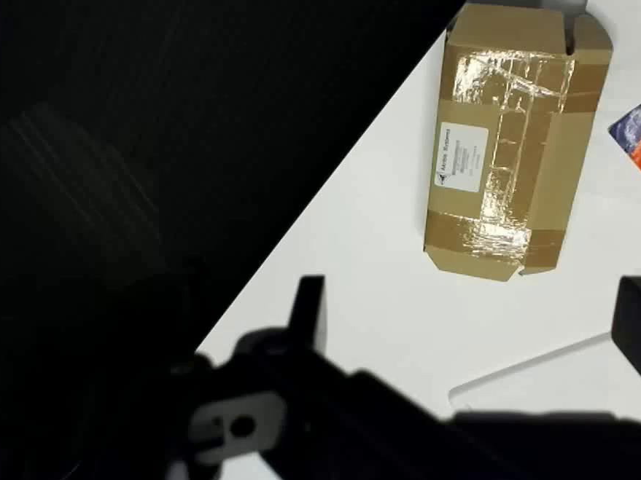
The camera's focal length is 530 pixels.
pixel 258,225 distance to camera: 67.8 in
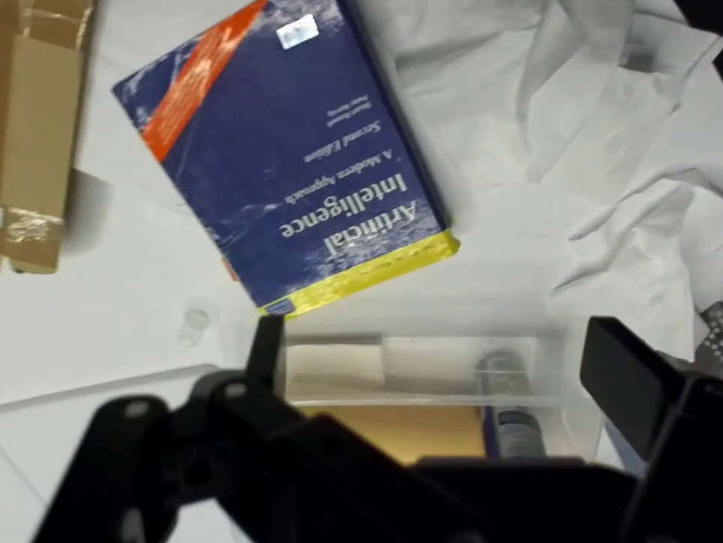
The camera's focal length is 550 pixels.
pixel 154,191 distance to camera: 17.3 in
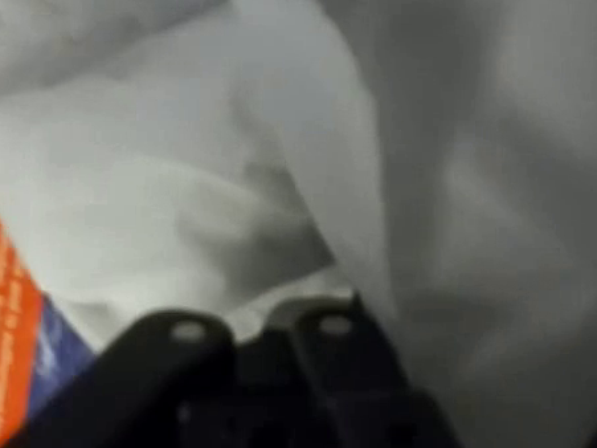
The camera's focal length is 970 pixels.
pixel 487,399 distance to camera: 4.9 in
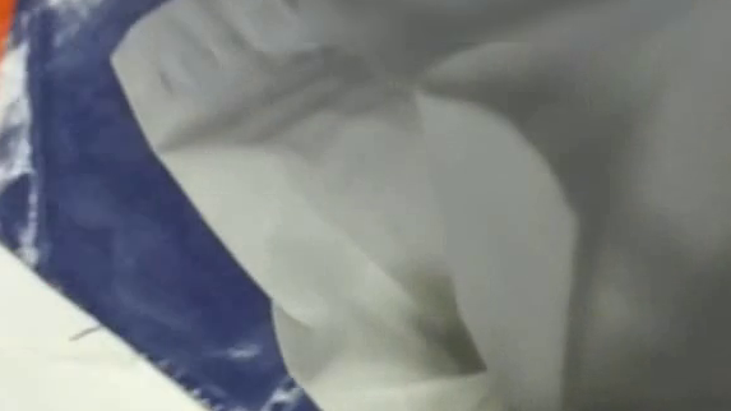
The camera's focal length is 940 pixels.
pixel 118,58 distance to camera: 7.5 in
